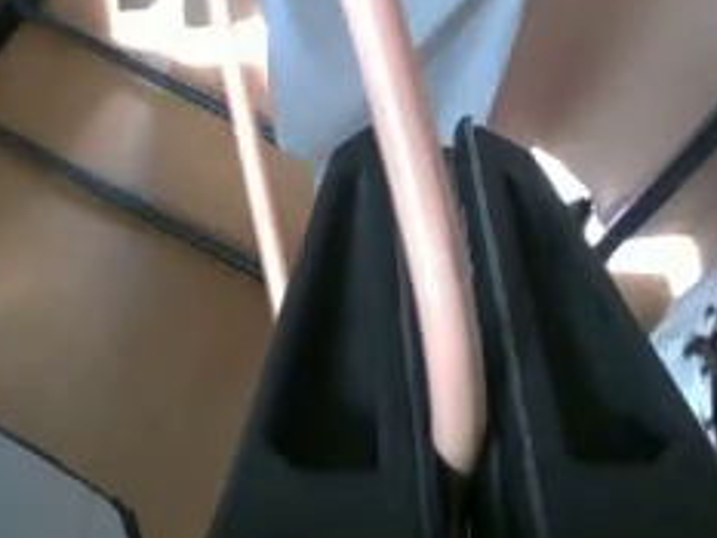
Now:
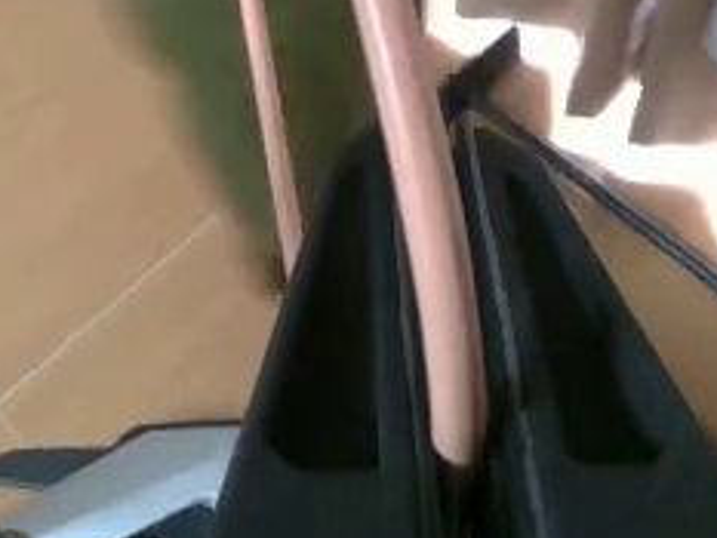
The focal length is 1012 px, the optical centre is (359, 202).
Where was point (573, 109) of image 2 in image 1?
[126, 5]
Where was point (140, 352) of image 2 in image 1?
out of view
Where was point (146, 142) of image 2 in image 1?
out of view
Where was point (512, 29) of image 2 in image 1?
out of view
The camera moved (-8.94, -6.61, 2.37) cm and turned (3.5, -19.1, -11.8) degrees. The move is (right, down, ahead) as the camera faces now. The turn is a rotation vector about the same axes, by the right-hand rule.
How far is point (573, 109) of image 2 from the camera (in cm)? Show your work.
Match in image 1: (126, 5)
Lens distortion: small
Corrected for the turn = (126, 5) rotated by (-3.5, 19.1, 11.8) degrees = (504, 63)
Disparity in x = 504 - 573 = -69 px
Pixels from centre = 504 - 359 = 145 px
Depth = (focal length * move right - pixels from centre * move ahead) / disparity = (1012 * (-8.94) - 145 * 2.37) / (-69) = (-9047.28 - 343.65) / (-69) = -9390.93 / (-69) = 136.1 cm
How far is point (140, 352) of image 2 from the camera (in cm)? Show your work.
Match in image 1: out of view, so can't triangulate
Depth by eye: about 128.0 cm
